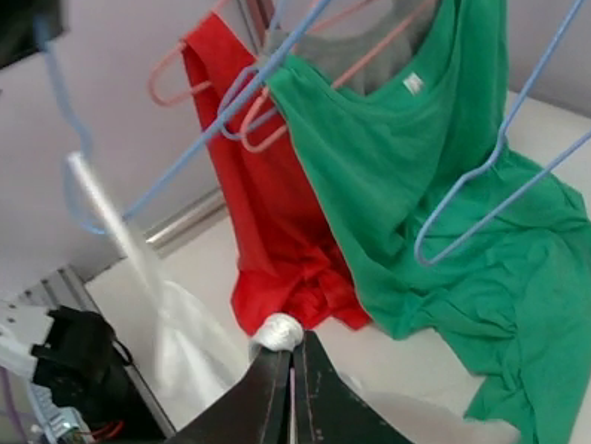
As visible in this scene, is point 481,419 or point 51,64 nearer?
point 481,419

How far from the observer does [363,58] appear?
0.565 meters

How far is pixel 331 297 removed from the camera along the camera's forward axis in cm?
67.4

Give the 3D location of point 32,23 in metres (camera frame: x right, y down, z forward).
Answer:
(-0.127, -0.095, 0.288)

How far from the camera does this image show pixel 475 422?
0.544 meters

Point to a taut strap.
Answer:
[124,248]

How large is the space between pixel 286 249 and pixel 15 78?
410mm

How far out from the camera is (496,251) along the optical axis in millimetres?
657

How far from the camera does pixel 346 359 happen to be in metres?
0.649

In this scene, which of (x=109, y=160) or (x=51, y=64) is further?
(x=109, y=160)

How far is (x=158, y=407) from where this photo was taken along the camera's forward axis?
67.1cm

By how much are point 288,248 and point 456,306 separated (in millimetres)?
204

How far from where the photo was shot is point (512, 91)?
3.129 ft

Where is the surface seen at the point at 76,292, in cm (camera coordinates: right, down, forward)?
(-32.8, 10.6, 86.1)

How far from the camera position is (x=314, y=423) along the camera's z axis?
0.084 metres

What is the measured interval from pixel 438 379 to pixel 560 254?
0.602 ft

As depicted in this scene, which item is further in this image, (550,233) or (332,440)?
(550,233)

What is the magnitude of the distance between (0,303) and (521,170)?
2.071 feet

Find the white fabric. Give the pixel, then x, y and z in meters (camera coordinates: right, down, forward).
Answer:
(283, 331), at (-0.003, 0.026, 0.137)
